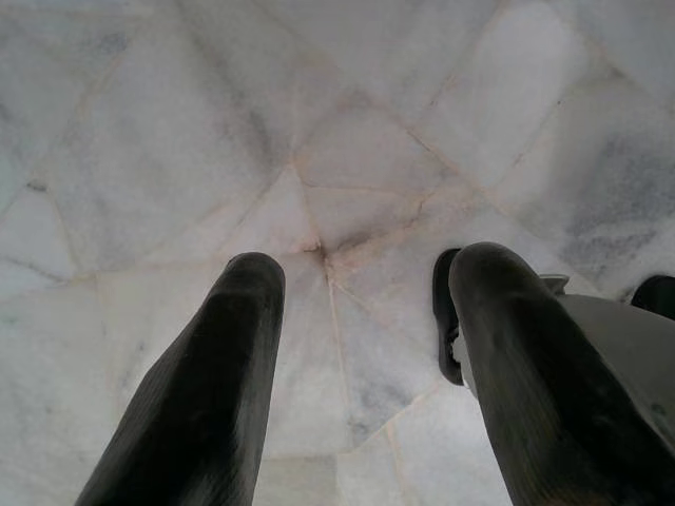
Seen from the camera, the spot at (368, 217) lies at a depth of 638 mm.
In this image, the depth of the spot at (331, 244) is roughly 645 mm.
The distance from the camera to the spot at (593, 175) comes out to 612 mm.
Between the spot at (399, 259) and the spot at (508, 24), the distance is 371 mm.
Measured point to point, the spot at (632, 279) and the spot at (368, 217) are 390 mm apart.
